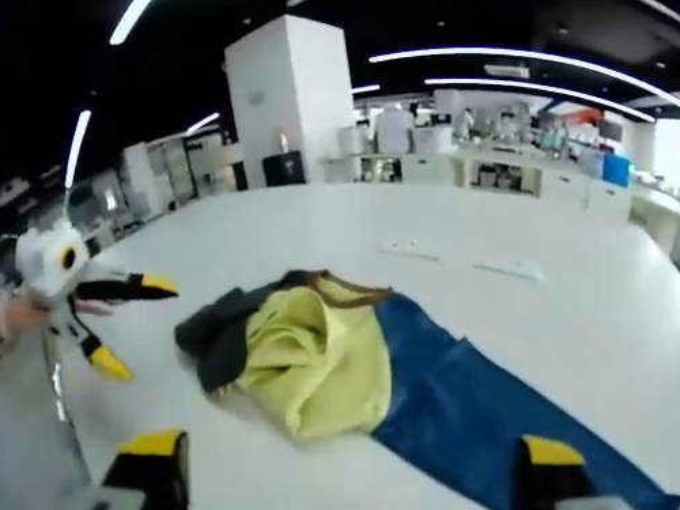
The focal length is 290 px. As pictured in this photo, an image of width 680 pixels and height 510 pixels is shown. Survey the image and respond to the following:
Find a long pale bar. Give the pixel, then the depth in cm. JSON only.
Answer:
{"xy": [463, 261], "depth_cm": 45.6}

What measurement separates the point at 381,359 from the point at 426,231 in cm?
39.0

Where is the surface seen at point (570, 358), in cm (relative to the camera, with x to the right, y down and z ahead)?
(25.8, 10.1, 22.6)

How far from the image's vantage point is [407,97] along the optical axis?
653.1 cm

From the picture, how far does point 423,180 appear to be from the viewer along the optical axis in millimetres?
2347

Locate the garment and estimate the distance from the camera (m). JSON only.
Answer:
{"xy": [306, 357], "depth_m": 0.266}

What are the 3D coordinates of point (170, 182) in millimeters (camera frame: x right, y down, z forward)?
(-3789, -1793, 5544)

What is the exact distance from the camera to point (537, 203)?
0.762 metres

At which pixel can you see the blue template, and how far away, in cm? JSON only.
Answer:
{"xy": [497, 426], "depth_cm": 18.0}

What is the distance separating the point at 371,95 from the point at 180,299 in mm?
7361

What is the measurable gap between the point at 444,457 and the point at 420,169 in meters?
2.414

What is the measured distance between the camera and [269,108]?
272.2cm

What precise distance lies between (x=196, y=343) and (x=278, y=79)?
300.9 centimetres

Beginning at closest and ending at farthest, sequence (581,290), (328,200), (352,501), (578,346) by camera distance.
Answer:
(352,501) < (578,346) < (581,290) < (328,200)

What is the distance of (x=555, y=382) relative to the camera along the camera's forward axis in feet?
0.673

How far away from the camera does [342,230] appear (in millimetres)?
671

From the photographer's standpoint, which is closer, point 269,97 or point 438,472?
point 438,472

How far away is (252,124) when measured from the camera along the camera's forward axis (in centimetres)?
291.0

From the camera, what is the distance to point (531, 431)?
0.166 meters

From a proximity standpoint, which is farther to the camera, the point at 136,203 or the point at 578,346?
the point at 136,203
